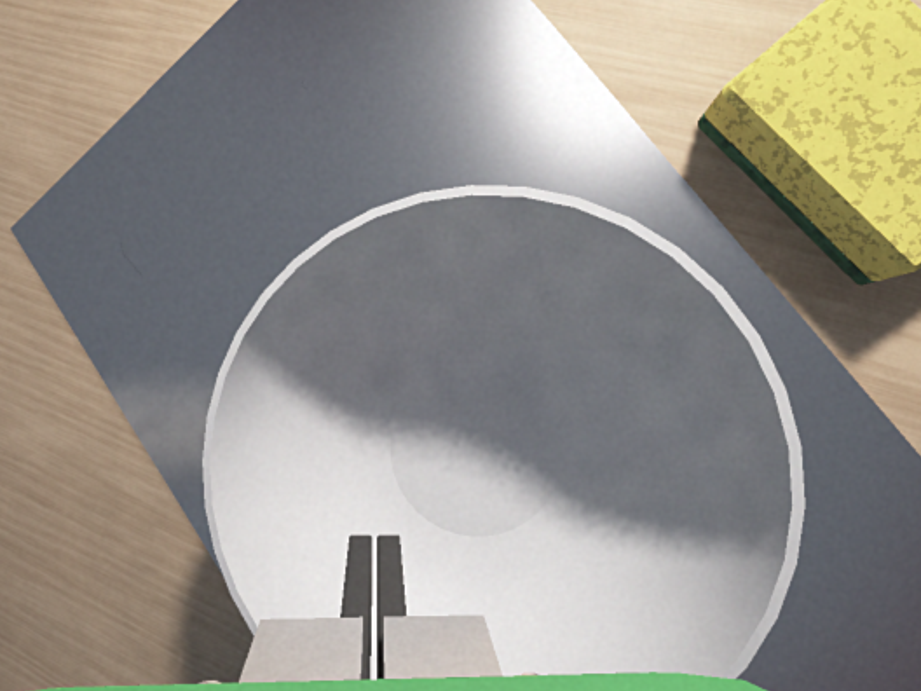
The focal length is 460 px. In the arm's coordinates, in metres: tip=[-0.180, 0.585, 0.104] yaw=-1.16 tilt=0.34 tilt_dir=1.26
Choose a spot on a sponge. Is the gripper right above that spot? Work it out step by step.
Sponge: pixel (852, 129)
Spot straight below the gripper: (435, 472)
Gap right in the picture ≈ 0.145 m
Gap up in the picture ≈ 0.127 m
Picture right, in the arm's axes = (cos(yaw), sin(yaw)) = (cos(-1.16), sin(-1.16)) = (0.399, -0.917)
Picture up, in the arm's axes = (-sin(yaw), cos(yaw)) = (0.917, 0.399)
Move = gap right × picture right + gap up × picture up = 0.145 × (0.399, -0.917) + 0.127 × (0.917, 0.399) = (0.174, -0.082) m
New position = tip + move = (-0.180, 0.585) + (0.174, -0.082) = (-0.006, 0.503) m
Distance to move = √(0.174² + (-0.082)²) = 0.192 m
Lined up (within 0.02 m)? 0.192 ≥ 0.02, so no
